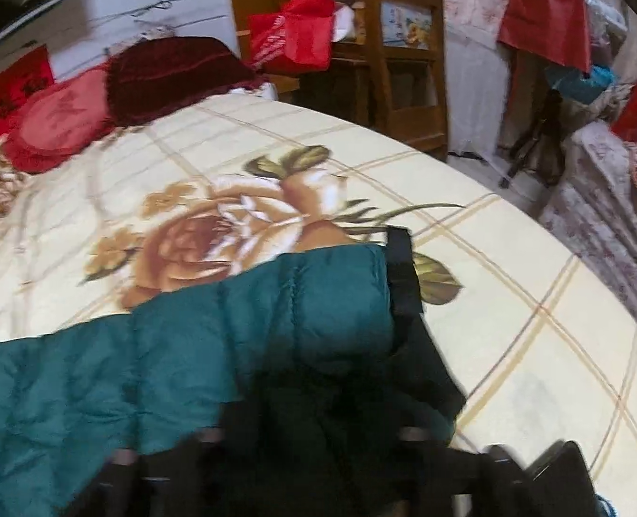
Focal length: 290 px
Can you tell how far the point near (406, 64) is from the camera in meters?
Somewhere near 0.841 m.
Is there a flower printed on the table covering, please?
Yes, there is.
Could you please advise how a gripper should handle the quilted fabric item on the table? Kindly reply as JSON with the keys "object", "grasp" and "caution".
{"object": "quilted fabric item", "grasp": "pinch a fold of the padded fabric gently and lift slowly", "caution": "avoid pulling hard on the stitching or dragging the tablecloth along with it"}
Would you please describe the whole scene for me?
A padded, quilted item lies on a table covered with a cream cloth that has a plaid pattern and a large floral print. Dark gripper parts show along the bottom edge of the photo. Behind the table there are red and maroon fabric items, wooden furniture, a bright red bag and some hanging cloths.
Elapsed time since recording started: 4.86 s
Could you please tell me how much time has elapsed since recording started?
The elapsed time since recording started is 4.86 s.
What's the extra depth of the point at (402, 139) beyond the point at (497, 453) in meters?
The point at (402, 139) is farther by 0.872 m.
